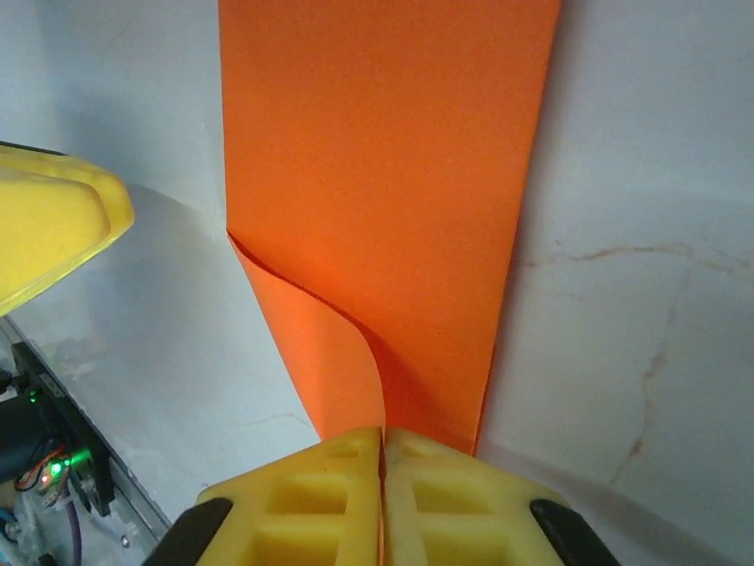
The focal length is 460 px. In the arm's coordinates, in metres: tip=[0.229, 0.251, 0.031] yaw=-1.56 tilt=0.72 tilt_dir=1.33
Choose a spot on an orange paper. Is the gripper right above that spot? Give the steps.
Orange paper: pixel (381, 117)
Going straight down, the gripper lands at: (430, 412)
Error right in the picture: about -0.015 m
Error up in the picture: about 0.064 m
Picture right, in the arm's axes = (cos(yaw), sin(yaw)) = (cos(-1.56), sin(-1.56)) = (0.011, -1.000)
Picture up, in the arm's axes = (-sin(yaw), cos(yaw)) = (1.000, 0.011)
Move = error right * picture right + error up * picture up = -0.015 * (0.011, -1.000) + 0.064 * (1.000, 0.011) = (0.064, 0.016) m
Target = tip + move = (0.229, 0.251) + (0.064, 0.016) = (0.293, 0.267) m
Length of the move = sqrt(0.064^2 + 0.016^2) = 0.066 m
Lined up (within 0.02 m)? 0.066 >= 0.02, so no
